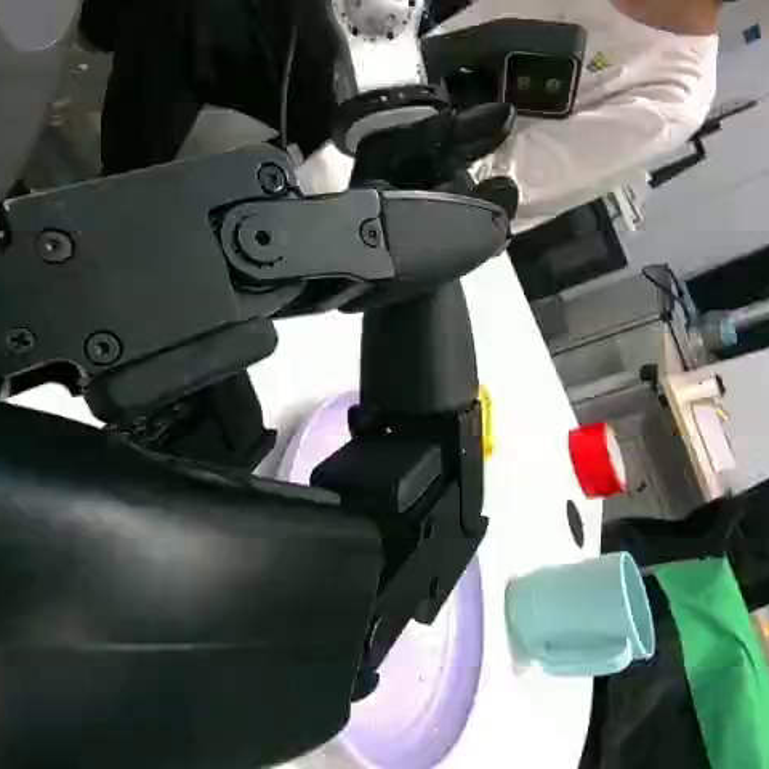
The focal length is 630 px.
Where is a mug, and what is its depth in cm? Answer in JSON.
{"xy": [580, 609], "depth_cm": 46.4}
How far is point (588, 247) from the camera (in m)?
1.12
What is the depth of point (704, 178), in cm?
224.3
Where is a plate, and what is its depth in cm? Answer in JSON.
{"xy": [430, 688], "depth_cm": 34.6}
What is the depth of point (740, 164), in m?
2.19
